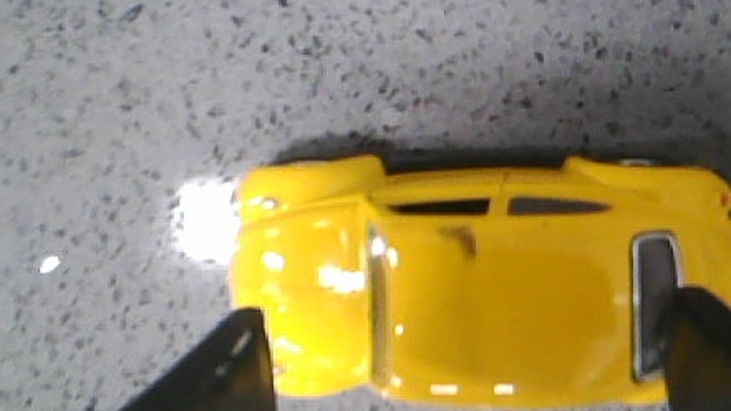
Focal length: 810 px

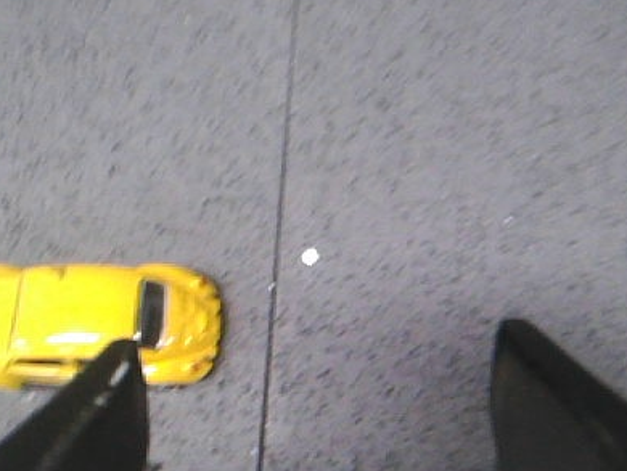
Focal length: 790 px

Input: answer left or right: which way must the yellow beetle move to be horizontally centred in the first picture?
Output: left
